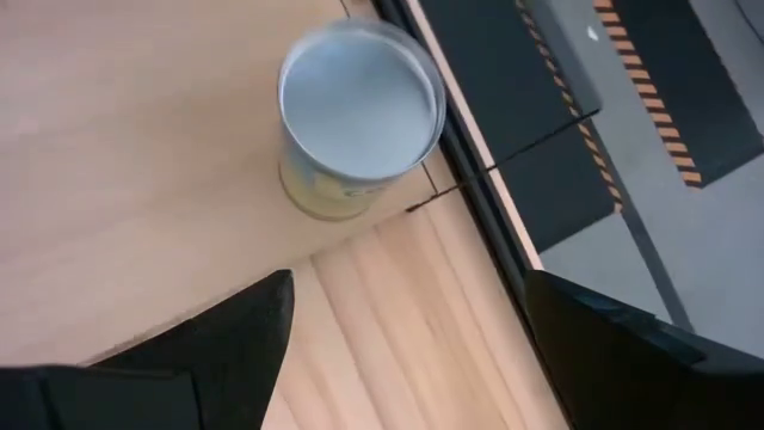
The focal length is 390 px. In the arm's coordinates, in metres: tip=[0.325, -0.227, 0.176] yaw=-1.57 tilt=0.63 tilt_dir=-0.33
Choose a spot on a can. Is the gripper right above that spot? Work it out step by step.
Can: at (362, 93)
Where the gripper would land: (334, 299)
Gap right in the picture ~ -0.010 m (measured in the arm's xy plane; from this camera angle, the point appears right of the landing spot)
Gap up in the picture ~ 0.078 m
Picture right, in the arm's axes = (cos(yaw), sin(yaw)) = (cos(-1.57), sin(-1.57)) = (0.001, -1.000)
Picture up, in the arm's axes = (-sin(yaw), cos(yaw)) = (1.000, 0.001)
Move = gap right * picture right + gap up * picture up = -0.010 * (0.001, -1.000) + 0.078 * (1.000, 0.001) = (0.078, 0.010) m
Goal = tip + move = (0.325, -0.227) + (0.078, 0.010) = (0.403, -0.217) m
Distance to move = sqrt(0.078**2 + 0.010**2) = 0.079 m
Lined up (within 0.02 m)? 0.079 >= 0.02, so no
